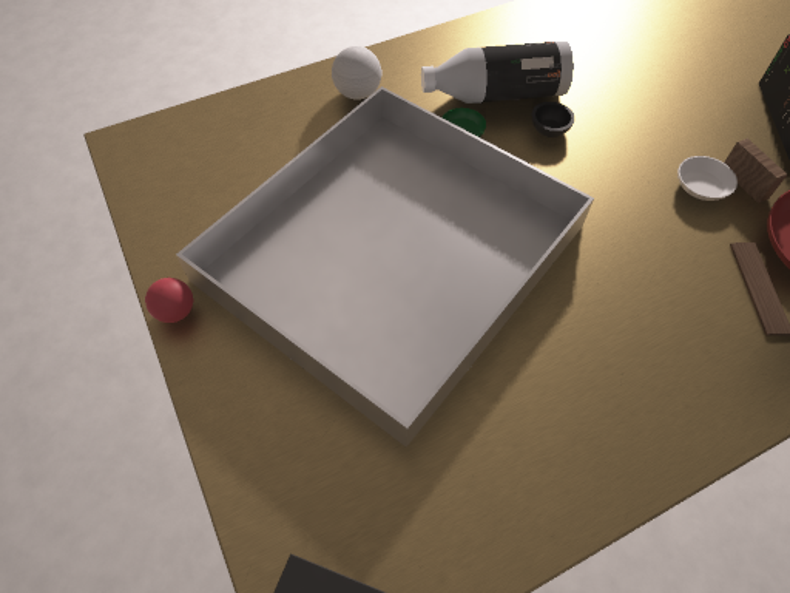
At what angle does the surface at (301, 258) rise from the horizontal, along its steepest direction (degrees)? 0
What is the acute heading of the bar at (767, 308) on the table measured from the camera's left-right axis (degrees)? 89
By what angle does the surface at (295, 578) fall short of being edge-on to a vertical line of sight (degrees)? 90
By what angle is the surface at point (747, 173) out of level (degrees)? 90
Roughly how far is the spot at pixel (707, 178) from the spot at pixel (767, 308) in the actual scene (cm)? 17
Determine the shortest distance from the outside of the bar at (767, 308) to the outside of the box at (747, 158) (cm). 6
